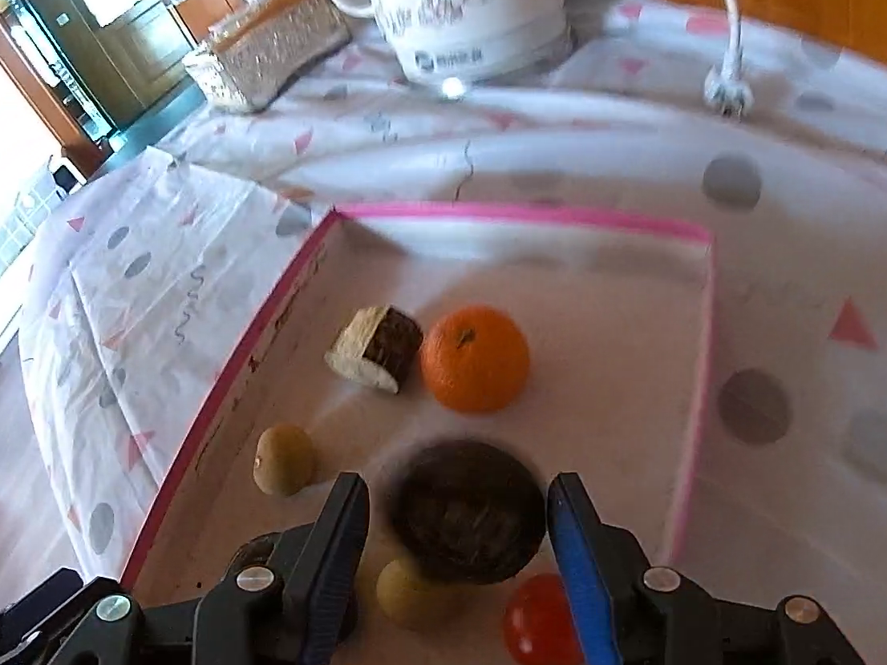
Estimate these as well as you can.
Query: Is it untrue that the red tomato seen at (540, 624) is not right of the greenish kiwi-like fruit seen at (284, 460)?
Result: Yes.
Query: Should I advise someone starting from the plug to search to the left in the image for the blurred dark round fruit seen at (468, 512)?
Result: Yes.
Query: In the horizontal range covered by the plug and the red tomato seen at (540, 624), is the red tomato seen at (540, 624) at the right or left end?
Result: Left.
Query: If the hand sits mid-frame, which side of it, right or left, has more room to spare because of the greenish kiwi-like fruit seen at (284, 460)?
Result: Right.
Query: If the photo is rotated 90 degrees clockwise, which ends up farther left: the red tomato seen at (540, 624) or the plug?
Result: The red tomato.
